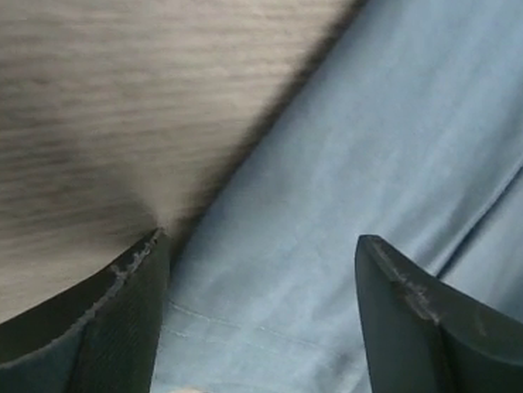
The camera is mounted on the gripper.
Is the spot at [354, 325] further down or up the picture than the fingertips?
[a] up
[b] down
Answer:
[b]
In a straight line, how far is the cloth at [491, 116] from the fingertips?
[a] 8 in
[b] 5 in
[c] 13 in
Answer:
[b]
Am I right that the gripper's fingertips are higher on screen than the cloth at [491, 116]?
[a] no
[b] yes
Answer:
[a]
